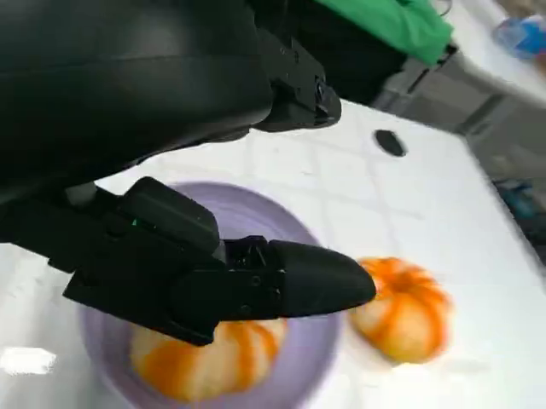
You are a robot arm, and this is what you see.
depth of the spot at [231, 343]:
22.2 cm
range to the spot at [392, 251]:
39.0 cm
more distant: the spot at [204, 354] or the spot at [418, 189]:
the spot at [418, 189]
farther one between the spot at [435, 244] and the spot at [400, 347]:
the spot at [435, 244]
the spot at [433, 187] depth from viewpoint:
50.8 cm
